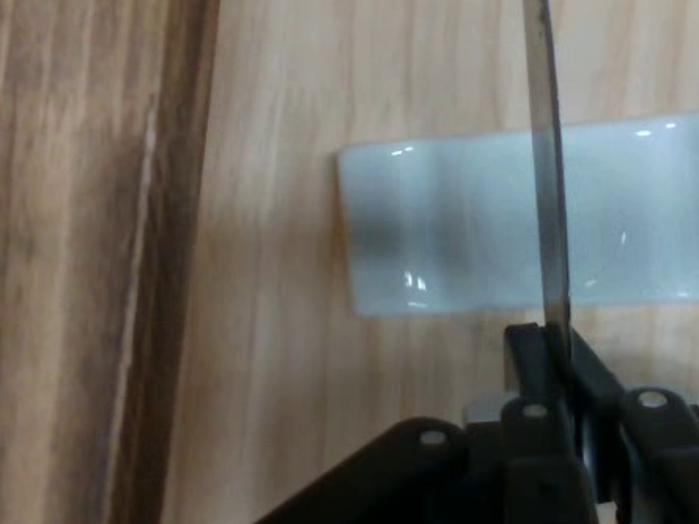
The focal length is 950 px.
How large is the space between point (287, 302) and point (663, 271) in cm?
9.6

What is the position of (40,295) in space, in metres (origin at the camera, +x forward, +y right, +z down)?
(0.153, -0.048, 0.005)

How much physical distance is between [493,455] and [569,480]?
26 mm

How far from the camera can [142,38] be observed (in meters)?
0.150

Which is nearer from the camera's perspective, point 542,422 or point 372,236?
point 542,422

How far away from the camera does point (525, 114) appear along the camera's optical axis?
23.9 centimetres

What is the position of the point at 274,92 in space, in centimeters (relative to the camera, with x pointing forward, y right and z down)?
(25.8, -2.0, -4.6)

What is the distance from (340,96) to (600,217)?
7.8 centimetres

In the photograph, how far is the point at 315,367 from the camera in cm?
24.8

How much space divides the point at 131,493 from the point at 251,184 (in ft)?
0.398

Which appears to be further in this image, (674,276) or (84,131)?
(674,276)

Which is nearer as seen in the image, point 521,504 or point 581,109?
point 521,504

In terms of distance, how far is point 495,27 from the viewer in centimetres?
24.2

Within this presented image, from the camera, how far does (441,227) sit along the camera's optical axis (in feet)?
0.742

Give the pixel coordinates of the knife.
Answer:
(542, 147)

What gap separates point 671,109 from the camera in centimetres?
22.9

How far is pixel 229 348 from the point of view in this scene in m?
0.255

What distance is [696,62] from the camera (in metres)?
0.227
